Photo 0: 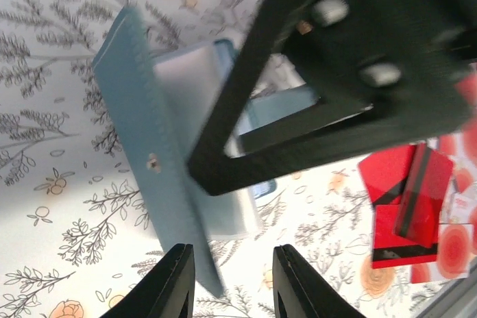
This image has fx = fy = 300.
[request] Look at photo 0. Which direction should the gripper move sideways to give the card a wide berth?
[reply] left
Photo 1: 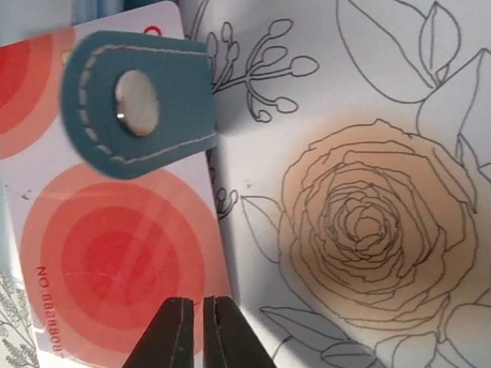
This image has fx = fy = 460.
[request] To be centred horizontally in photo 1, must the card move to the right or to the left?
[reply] right
